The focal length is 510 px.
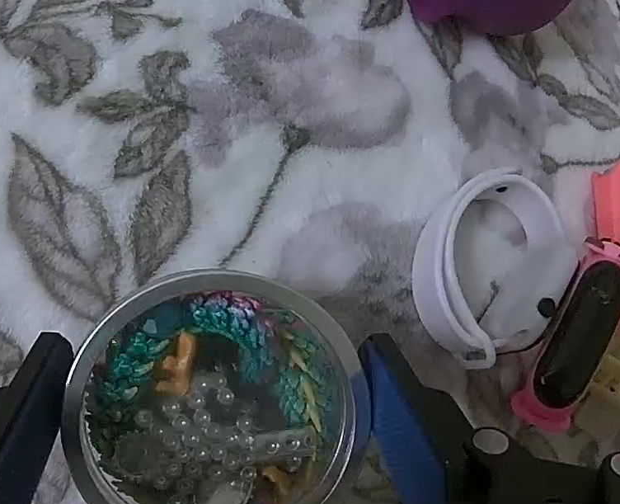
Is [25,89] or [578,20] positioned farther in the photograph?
[578,20]

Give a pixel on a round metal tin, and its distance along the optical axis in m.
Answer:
[209,420], 0.101 m

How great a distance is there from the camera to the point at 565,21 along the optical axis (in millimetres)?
200

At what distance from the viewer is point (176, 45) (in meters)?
0.143

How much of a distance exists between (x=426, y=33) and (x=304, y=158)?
73 millimetres

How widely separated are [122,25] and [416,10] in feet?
0.339

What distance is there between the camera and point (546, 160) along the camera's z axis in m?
0.181

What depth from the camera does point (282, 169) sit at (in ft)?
0.487

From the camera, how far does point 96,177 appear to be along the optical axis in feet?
0.432

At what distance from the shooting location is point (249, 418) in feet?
0.341

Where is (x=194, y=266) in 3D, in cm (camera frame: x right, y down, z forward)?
(-3.2, 0.4, 13.7)

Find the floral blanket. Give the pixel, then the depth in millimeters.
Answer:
(49,16), 132 millimeters

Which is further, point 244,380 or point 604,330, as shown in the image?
point 604,330

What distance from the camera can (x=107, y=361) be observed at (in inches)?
3.89

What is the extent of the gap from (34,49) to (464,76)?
0.150 metres

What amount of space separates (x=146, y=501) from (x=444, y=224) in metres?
0.107

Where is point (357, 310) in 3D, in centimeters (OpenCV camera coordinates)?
(1.4, 1.7, 15.0)

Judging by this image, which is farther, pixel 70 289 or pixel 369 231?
pixel 369 231

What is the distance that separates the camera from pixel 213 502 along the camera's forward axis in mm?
99
